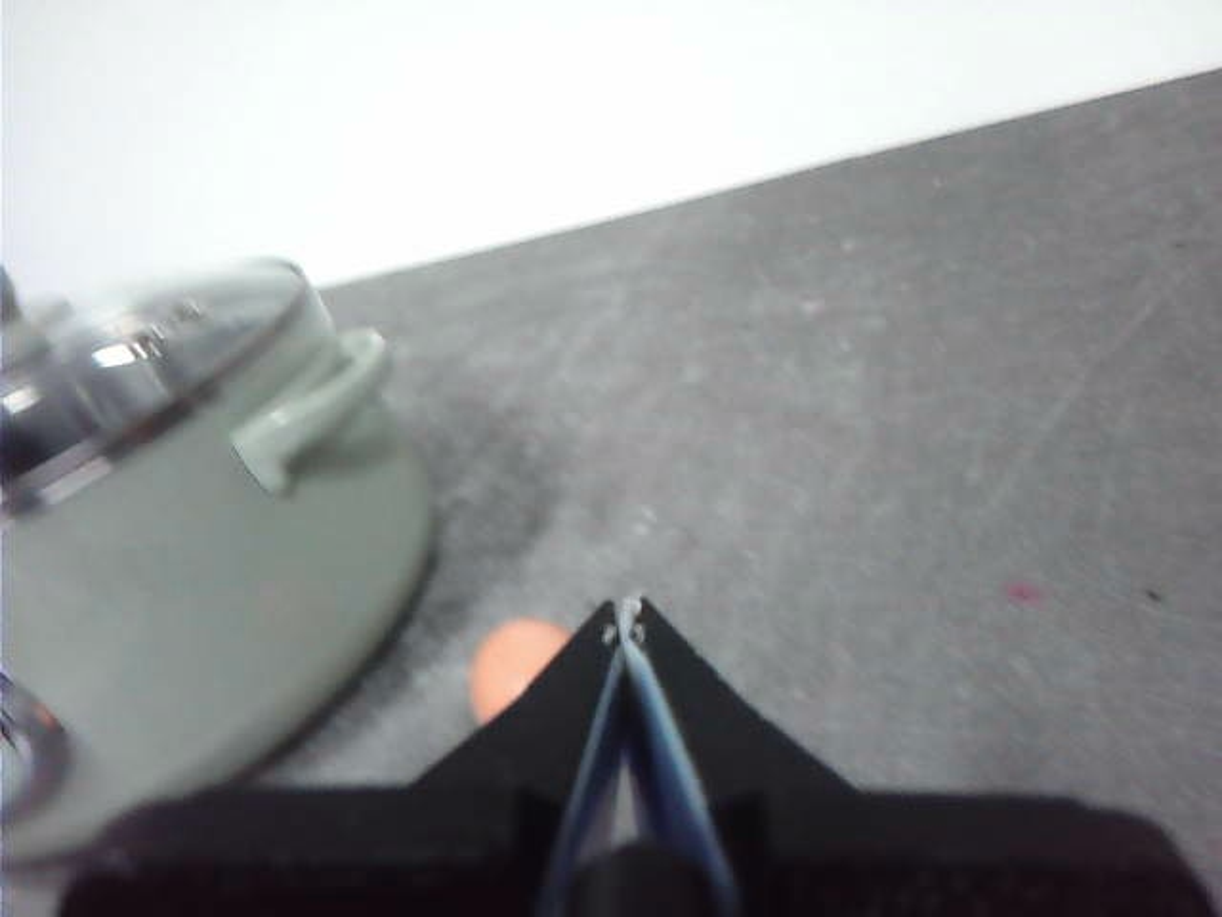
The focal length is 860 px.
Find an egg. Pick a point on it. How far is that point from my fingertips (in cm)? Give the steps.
Where the fingertips would meet: at (625, 621), depth ≈ 13.4 cm
Egg: at (518, 665), depth ≈ 28.3 cm
Forward = object depth − fingertip depth = 28.3 − 13.4 = 14.9 cm
Right of the fingertips ≈ -3.5 cm
Down from the fingertips ≈ 4.3 cm
Straight-line distance = √(forward² + right² + down²) = √(14.9² + (-3.5)² + 4.3²) = 15.9 cm
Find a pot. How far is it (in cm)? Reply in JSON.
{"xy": [193, 537], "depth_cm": 28.3}
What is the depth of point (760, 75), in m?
0.707
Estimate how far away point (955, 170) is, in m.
0.624
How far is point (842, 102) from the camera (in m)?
0.704
